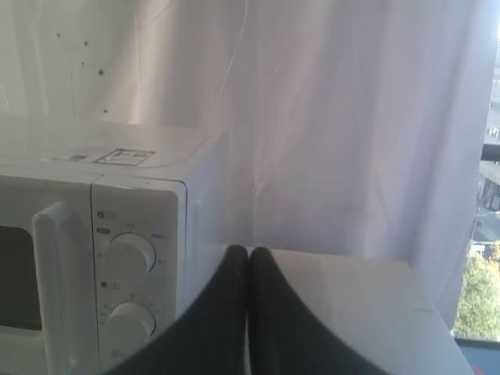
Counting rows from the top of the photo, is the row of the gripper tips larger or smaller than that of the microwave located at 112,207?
Larger.

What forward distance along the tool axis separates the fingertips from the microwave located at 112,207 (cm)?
22

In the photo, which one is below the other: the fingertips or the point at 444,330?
The point at 444,330.

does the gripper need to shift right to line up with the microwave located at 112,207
No.

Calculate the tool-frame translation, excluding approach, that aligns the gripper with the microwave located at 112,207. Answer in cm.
12 to the left; 8 down

